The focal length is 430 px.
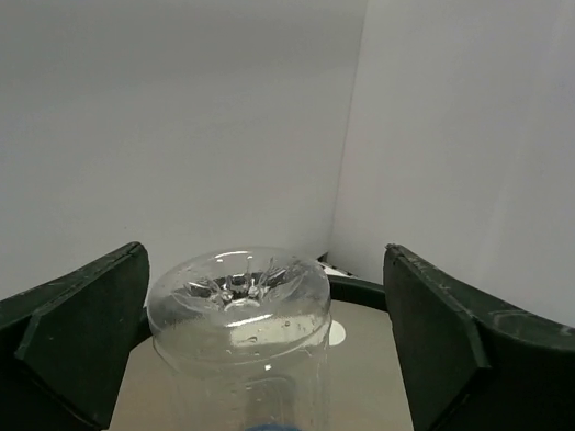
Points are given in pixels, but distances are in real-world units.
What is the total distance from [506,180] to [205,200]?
38.9 centimetres

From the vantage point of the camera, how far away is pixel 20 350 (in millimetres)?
78

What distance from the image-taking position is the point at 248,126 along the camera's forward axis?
1.616ft

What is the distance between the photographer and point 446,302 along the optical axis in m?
0.093

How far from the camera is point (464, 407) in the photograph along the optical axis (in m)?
0.083

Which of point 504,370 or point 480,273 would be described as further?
point 480,273

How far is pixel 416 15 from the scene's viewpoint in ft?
1.883

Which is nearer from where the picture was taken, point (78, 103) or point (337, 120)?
point (78, 103)

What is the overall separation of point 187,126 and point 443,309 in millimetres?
368

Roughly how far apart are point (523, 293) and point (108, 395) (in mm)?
606

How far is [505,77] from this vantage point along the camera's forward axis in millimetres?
533

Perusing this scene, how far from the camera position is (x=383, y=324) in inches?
23.02

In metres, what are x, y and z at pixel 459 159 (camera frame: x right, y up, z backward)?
(0.237, 0.077, -0.594)

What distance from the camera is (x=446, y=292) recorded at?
9.8cm

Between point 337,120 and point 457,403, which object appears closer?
point 457,403

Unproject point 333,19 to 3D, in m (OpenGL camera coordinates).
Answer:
(0.060, 0.257, -0.557)

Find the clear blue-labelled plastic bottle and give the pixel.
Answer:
(240, 338)

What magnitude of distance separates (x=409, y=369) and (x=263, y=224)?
470 millimetres
